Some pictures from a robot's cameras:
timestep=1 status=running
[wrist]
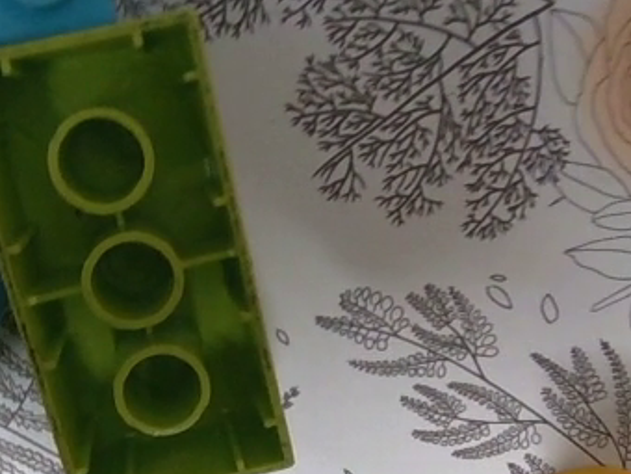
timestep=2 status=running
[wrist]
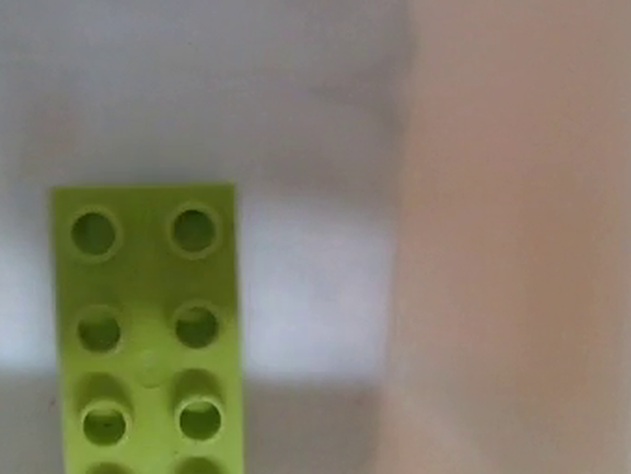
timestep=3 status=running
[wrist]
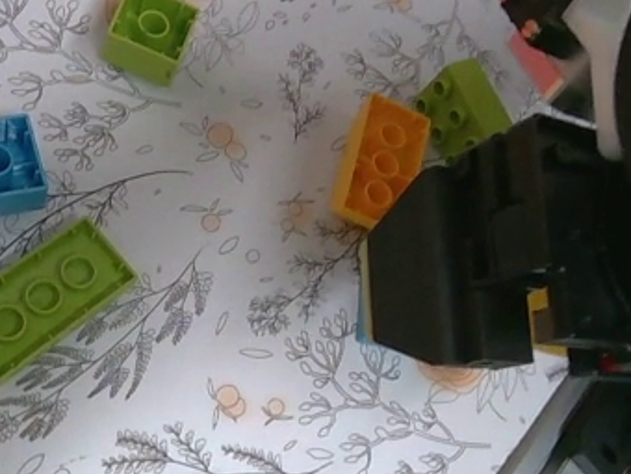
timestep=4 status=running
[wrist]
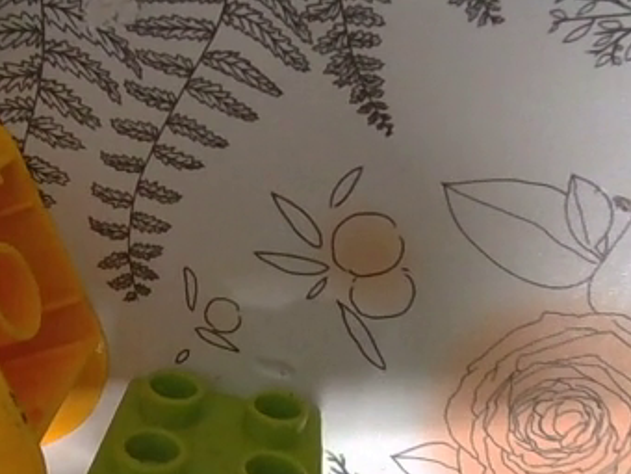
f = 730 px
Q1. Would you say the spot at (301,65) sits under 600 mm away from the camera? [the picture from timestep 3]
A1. Yes.

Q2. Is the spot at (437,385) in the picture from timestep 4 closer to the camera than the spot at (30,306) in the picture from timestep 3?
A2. Yes.

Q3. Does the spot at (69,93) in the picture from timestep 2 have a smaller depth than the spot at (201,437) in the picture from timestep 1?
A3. No.

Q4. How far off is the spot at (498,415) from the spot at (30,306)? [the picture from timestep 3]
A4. Around 207 mm.

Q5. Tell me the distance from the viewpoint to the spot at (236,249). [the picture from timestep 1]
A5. Around 96 mm.

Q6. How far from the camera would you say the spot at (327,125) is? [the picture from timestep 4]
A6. Around 102 mm.

